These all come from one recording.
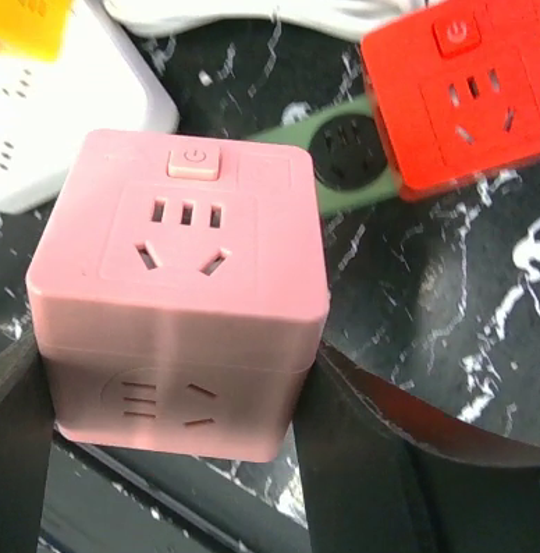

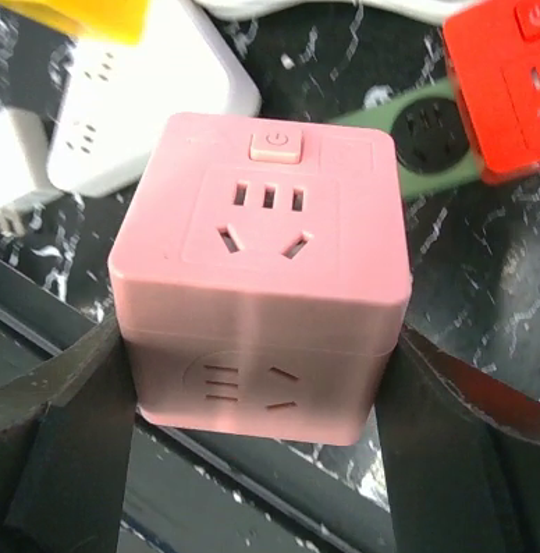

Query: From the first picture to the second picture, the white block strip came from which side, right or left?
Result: left
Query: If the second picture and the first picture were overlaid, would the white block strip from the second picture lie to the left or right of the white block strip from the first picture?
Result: right
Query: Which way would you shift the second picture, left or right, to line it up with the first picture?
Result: left
